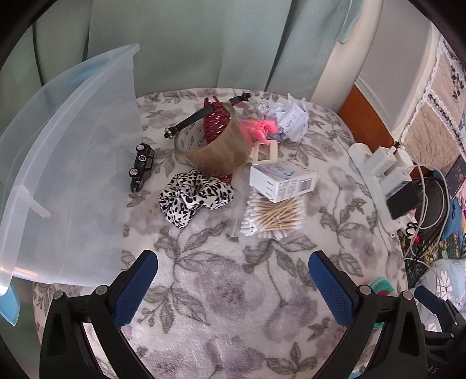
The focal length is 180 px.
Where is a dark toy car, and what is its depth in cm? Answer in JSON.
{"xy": [139, 173], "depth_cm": 20.6}
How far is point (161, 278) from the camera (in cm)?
17.2
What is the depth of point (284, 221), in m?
0.194
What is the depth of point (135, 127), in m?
0.234
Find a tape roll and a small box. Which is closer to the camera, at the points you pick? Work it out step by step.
Tape roll: at (219, 158), depth ≈ 19.7 cm
Small box: at (282, 180), depth ≈ 17.3 cm
Depths: 17.3 < 19.7
Closer: small box
